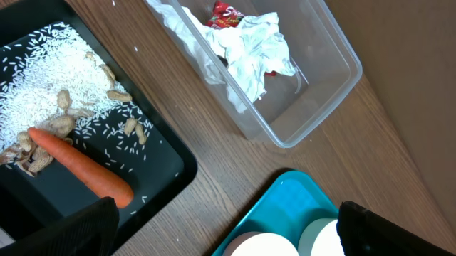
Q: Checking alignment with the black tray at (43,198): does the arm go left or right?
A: Left for the black tray at (43,198).
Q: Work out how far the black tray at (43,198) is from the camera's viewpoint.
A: 265mm from the camera.
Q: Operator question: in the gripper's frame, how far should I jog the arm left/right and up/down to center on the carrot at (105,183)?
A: To center the carrot at (105,183) on the tool axis, the gripper moves 142mm to the left and 101mm down.
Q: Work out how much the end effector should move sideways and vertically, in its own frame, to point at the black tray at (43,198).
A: Move the gripper 214mm to the left and 117mm down.
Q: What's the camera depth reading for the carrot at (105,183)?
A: Depth: 264mm.
